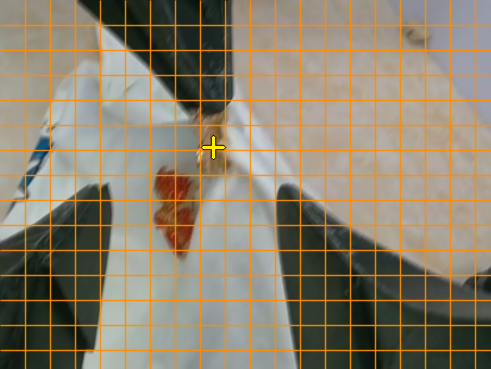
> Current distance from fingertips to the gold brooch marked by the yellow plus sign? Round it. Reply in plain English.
That's about 6 cm.
